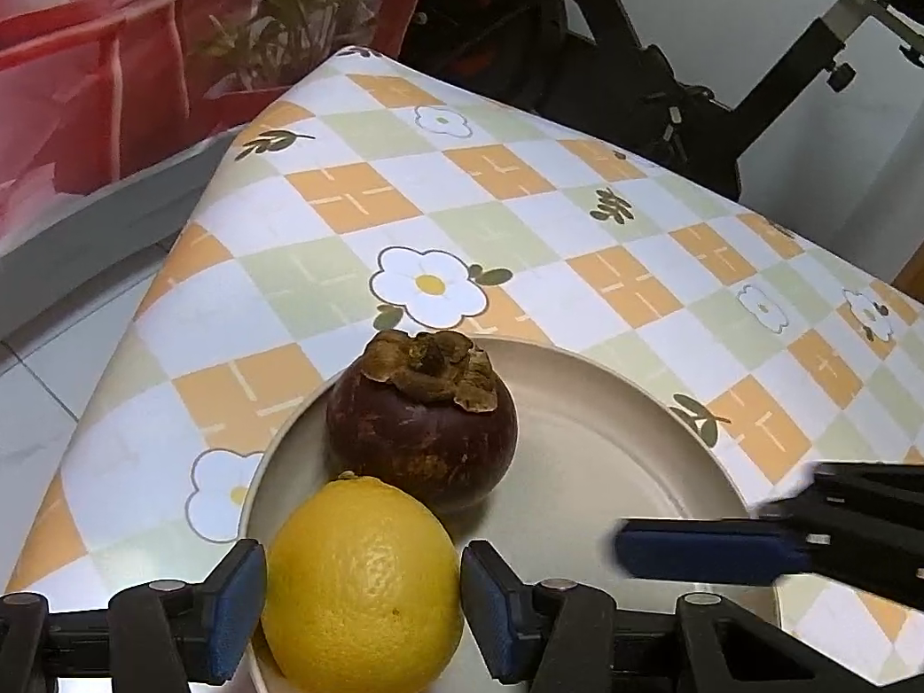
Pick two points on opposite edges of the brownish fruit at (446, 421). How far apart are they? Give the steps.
Actual span ≈ 5.7 cm
Edge pixels: (341, 376), (513, 450)
Apparent span = sqrt((513 - 341)^2 + (450 - 376)^2) = 187 px
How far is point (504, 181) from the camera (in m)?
0.38
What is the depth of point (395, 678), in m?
0.14
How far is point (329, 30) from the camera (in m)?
0.86
